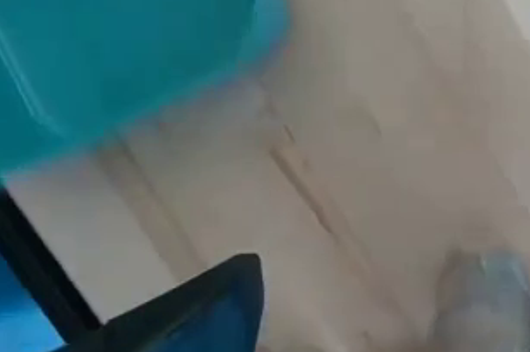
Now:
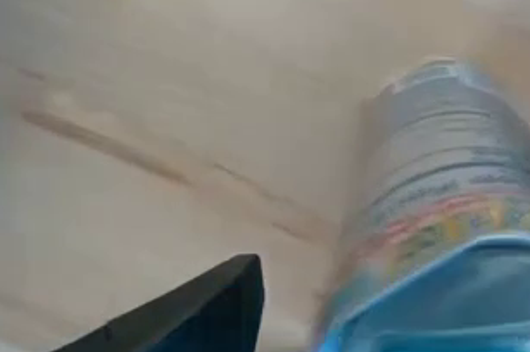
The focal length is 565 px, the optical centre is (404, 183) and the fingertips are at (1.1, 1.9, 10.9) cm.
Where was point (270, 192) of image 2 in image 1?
[373, 266]
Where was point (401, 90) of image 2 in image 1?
[484, 266]
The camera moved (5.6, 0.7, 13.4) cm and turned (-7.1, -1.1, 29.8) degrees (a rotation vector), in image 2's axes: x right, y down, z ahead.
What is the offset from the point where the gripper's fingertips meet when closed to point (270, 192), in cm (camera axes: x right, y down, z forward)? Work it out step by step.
Match in image 1: (373, 266)
Lens distortion: small
With the camera's turn undone = (373, 266) rotated by (7.1, 1.1, -29.8) degrees = (411, 200)
Parallax in x = 411 - 270 = 141 px
Pixels from centre = 411 - 404 = 7 px
Depth = (focal length * move right - pixels from centre * move ahead) / parallax = (565 * 5.6 - 7 * 13.4) / 141 = (3164 - 93.8) / 141 = 3070.2 / 141 = 21.8 cm
Right of the camera = (x - centre x) * depth / focal length = (270 - 404) * 21.8 / 565 = -5.2 cm
Down from the camera = (y - centre y) * depth / focal length = (192 - 183) * 21.8 / 565 = 0.3 cm
Offset = (right, down, depth) - fingertips = (-5.2, 0.3, 21.8) - (1.1, 1.9, 10.9) = (-6.3, -1.6, 10.9) cm
Is that point where the fingertips would close? no
